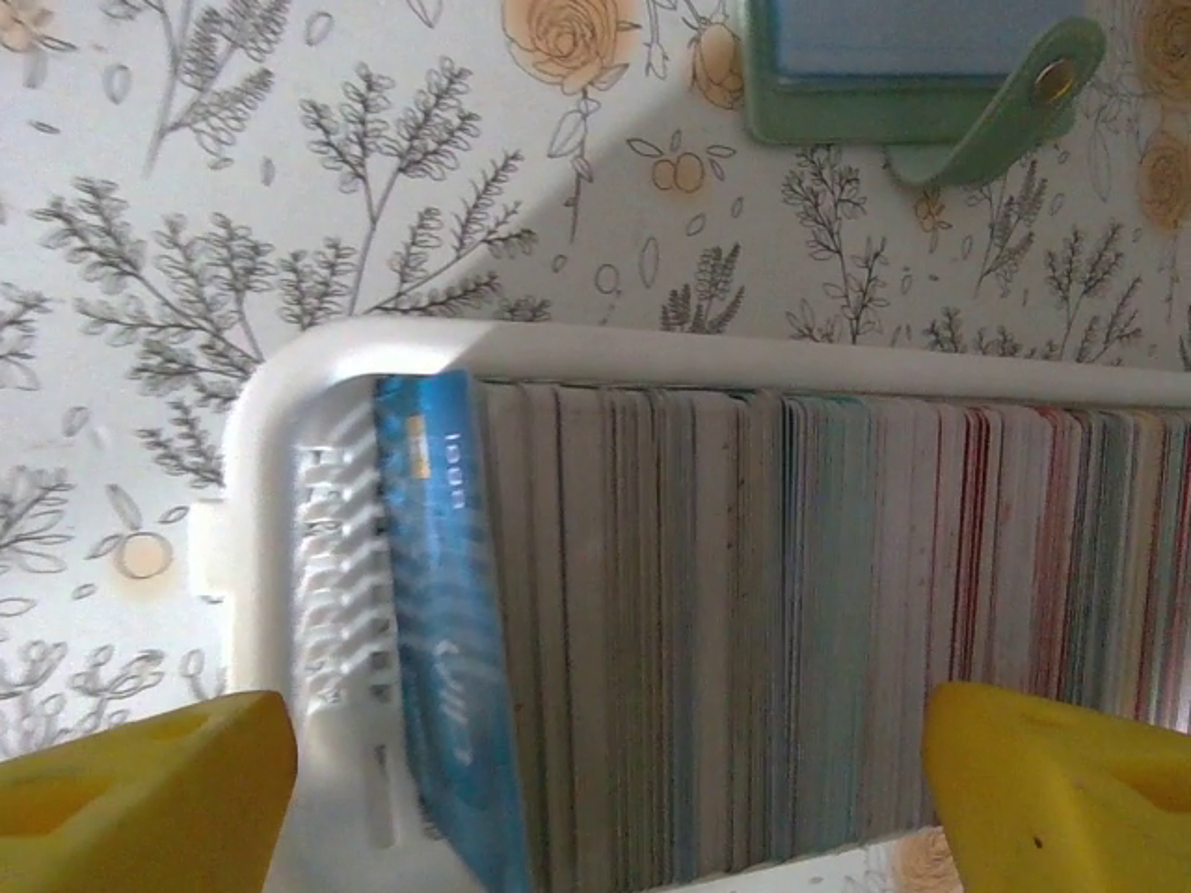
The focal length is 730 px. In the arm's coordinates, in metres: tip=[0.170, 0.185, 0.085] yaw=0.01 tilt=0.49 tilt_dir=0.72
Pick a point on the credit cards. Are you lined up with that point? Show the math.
Credit cards: at (447, 614)
Spot straight below the gripper: (562, 667)
Gap right in the image ≈ -0.015 m
Gap up in the image ≈ 0.007 m
Image right, in the arm's axes = (cos(yaw), sin(yaw)) = (cos(0.01), sin(0.01)) = (1.000, 0.010)
Image up, in the arm's axes = (-sin(yaw), cos(yaw)) = (-0.010, 1.000)
Move = gap right · image right + gap up · image up = -0.015 · (1.000, 0.010) + 0.007 · (-0.010, 1.000) = (-0.015, 0.007) m
New position = tip + move = (0.170, 0.185) + (-0.015, 0.007) = (0.155, 0.192) m
Distance to move = √((-0.015)² + 0.007²) = 0.017 m
Lined up (within 0.02 m)? 0.017 < 0.02, so yes
